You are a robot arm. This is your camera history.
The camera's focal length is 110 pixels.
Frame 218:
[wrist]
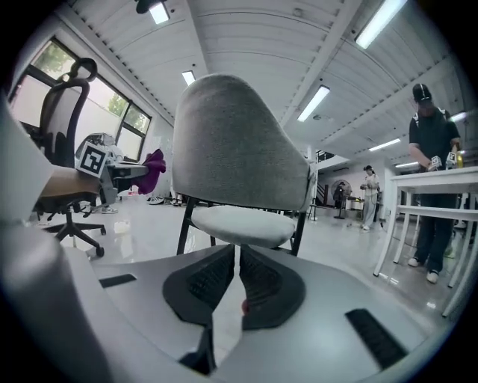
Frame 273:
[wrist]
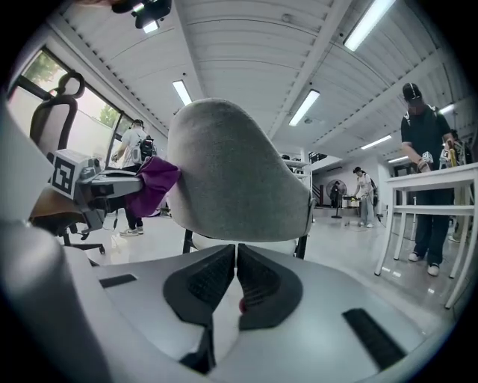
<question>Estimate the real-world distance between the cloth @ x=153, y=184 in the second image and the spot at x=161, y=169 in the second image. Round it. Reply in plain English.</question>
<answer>A string stretched from the cloth @ x=153, y=184 in the second image to the spot at x=161, y=169 in the second image would measure 3 cm.</answer>
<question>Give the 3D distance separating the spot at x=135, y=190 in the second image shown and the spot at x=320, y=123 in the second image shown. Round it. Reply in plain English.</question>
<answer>Taking depth into account, the spot at x=135, y=190 in the second image shown and the spot at x=320, y=123 in the second image shown are 414 cm apart.</answer>
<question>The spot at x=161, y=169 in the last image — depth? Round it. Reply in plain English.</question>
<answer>The spot at x=161, y=169 in the last image sits 20 cm from the camera.</answer>
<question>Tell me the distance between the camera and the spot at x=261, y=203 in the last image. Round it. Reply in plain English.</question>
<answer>From the lens, the spot at x=261, y=203 in the last image is about 19 cm away.</answer>
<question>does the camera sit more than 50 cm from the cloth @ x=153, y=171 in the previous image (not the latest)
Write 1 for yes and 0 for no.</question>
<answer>0</answer>
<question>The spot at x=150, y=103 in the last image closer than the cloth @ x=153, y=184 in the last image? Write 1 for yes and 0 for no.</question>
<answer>0</answer>
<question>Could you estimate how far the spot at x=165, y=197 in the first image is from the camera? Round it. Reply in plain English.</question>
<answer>The camera sees the spot at x=165, y=197 in the first image at a depth of 325 cm.</answer>
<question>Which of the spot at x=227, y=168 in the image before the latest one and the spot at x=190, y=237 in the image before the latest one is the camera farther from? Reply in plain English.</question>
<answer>As for the spot at x=227, y=168 in the image before the latest one and the spot at x=190, y=237 in the image before the latest one, the farther away is the spot at x=190, y=237 in the image before the latest one.</answer>
